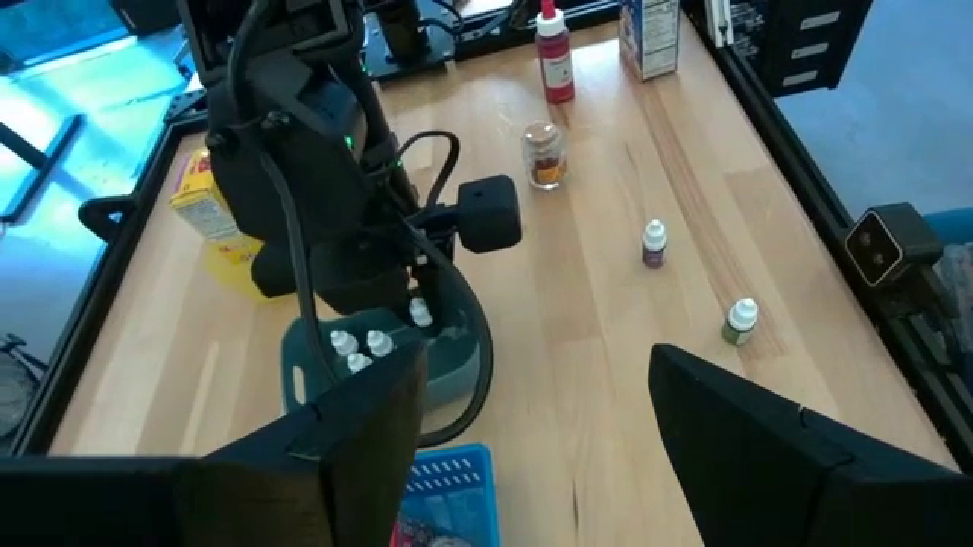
How far does the TCP still need to travel forward to reach the level of the blue tray at (x=450, y=496)? Answer in mm. Return JSON. -> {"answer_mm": 181}
left or right to line up w/ the blue tray at (x=450, y=496)? Return JSON. -> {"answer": "left"}
For the tool to point directly at the blue tray at (x=450, y=496), does it move up or down in the camera picture? Return JSON. -> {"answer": "down"}
